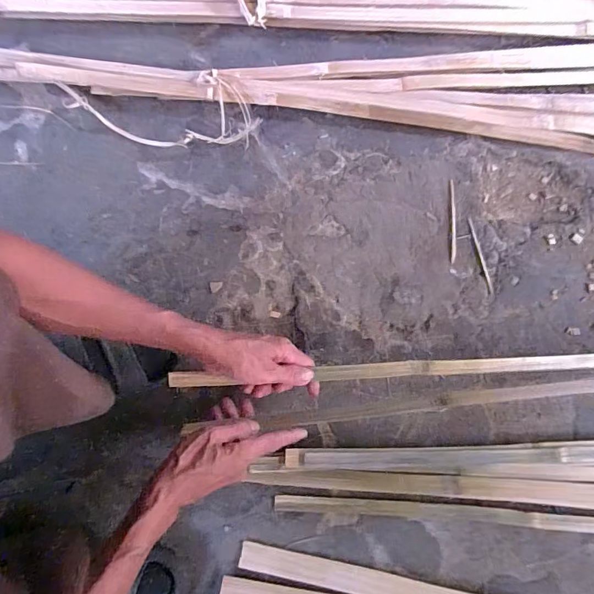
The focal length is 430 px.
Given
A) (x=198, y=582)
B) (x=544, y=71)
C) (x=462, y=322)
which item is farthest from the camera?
(x=544, y=71)

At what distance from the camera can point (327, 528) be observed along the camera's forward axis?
51.8 cm

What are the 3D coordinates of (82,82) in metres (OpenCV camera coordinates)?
(-0.317, -0.316, 0.629)

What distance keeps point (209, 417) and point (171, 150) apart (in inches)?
15.10

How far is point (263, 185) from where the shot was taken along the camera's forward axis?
0.62 metres

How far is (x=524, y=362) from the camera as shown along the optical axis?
20.82 inches

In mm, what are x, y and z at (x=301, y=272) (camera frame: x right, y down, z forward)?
(6, -34, 591)

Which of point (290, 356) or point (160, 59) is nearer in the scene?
point (290, 356)

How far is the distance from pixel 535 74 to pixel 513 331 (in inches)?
15.38

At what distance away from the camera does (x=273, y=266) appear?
594mm

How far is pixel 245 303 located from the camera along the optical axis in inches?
22.87

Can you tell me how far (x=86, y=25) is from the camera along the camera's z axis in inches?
26.40

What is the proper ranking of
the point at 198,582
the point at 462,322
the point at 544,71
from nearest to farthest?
1. the point at 198,582
2. the point at 462,322
3. the point at 544,71

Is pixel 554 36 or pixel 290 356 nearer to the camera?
pixel 290 356

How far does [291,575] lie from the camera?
504 mm

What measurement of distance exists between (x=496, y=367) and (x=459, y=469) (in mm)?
134

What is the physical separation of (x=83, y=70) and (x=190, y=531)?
64.3 centimetres

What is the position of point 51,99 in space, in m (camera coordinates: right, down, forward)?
(-0.369, -0.297, 0.641)

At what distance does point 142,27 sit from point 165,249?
36.5 cm

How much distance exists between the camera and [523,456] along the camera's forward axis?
524mm

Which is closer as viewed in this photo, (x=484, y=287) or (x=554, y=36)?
(x=484, y=287)

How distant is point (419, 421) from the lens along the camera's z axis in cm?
54.3

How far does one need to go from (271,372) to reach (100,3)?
0.62 meters
